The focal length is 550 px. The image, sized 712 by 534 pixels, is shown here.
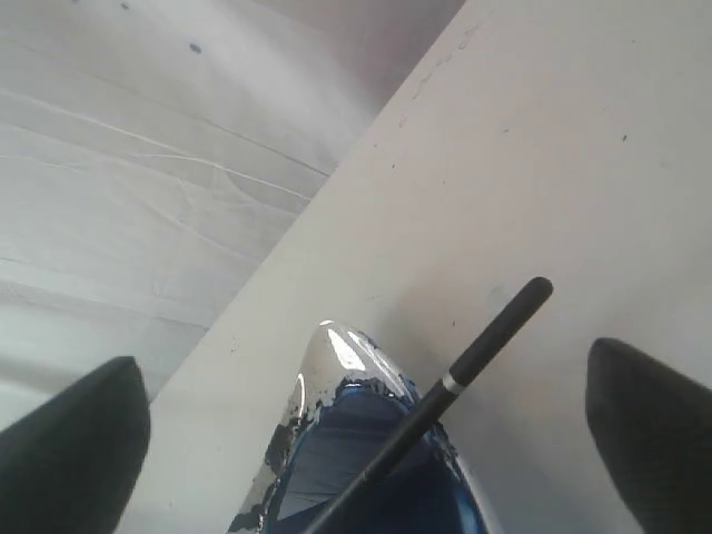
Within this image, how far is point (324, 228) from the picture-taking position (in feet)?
1.565

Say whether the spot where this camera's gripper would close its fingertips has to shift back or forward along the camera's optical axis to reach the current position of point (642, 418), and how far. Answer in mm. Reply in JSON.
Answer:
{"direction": "back", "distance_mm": 21}

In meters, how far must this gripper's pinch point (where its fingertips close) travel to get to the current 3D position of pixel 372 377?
0.190

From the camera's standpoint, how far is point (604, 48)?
0.796 ft

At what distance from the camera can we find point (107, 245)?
75.2 cm

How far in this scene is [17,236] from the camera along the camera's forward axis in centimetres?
73.4

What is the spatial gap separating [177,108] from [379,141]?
0.824ft

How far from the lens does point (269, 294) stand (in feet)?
1.817

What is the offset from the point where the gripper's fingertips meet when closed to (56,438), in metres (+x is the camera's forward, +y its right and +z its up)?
(-0.031, -0.050, 0.002)

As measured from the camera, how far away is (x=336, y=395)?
339 millimetres

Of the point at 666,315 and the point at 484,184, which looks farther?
the point at 484,184

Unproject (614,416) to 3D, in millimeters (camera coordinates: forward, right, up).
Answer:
(109, 51, -34)

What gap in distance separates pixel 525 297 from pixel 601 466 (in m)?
0.060

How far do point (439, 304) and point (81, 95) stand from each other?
446 mm

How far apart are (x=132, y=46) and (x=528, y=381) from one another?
45.9cm

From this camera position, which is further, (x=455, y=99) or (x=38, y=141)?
(x=38, y=141)

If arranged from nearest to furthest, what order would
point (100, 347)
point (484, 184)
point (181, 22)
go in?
point (484, 184)
point (181, 22)
point (100, 347)

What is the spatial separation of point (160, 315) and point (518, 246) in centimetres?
77.4

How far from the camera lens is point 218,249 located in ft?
2.494

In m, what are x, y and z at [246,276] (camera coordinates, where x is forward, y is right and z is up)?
(0.812, -0.160, -0.048)

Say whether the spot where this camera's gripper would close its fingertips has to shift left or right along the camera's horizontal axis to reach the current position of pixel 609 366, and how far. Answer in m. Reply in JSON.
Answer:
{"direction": "right", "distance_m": 0.049}

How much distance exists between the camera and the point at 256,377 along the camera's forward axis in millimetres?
507

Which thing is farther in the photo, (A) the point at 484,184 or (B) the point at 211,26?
(B) the point at 211,26

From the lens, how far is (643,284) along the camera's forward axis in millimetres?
190

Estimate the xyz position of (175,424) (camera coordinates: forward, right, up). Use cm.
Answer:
(73.0, -23.7, -23.9)

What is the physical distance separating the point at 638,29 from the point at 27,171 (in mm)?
640

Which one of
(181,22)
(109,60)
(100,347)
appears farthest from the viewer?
(100,347)
